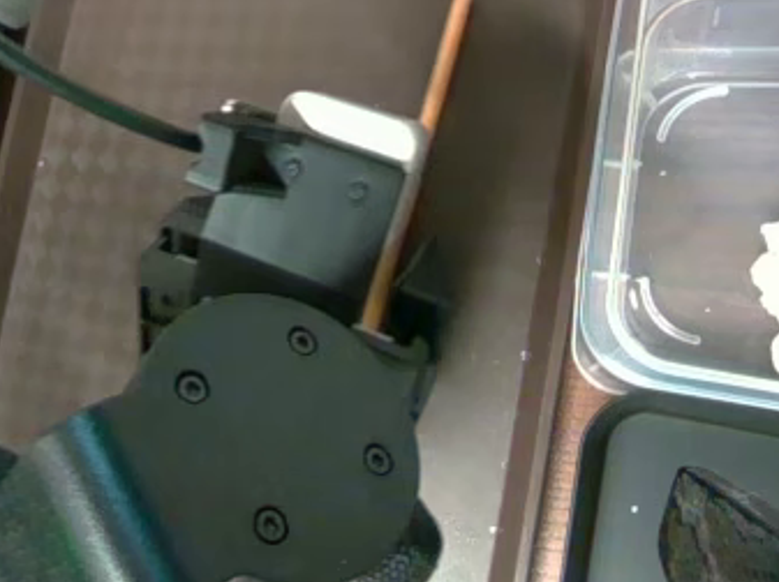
The gripper's remaining advance to be level with the brown tray located at <250, 5> is 324 mm.
The left-right offset of the brown tray located at <250, 5> with respect to the end effector is 18 mm to the left.
